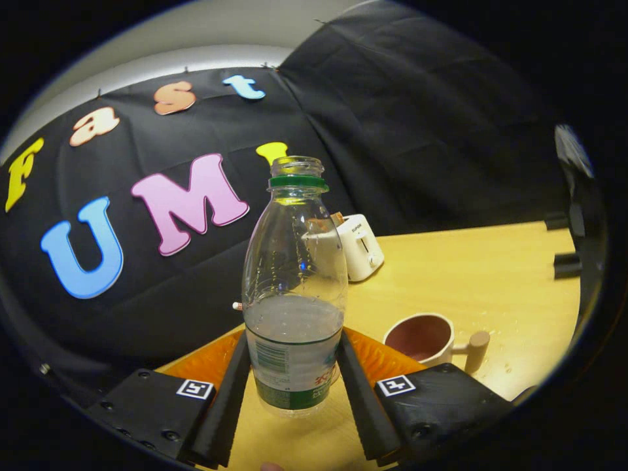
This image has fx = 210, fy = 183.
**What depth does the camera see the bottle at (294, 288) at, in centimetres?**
10 cm

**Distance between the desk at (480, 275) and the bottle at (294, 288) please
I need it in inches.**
16 in

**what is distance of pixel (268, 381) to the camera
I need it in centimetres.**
10 cm

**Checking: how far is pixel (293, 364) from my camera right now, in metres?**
0.10 m

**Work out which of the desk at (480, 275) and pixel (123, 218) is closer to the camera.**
the desk at (480, 275)

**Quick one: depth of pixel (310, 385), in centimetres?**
10 cm

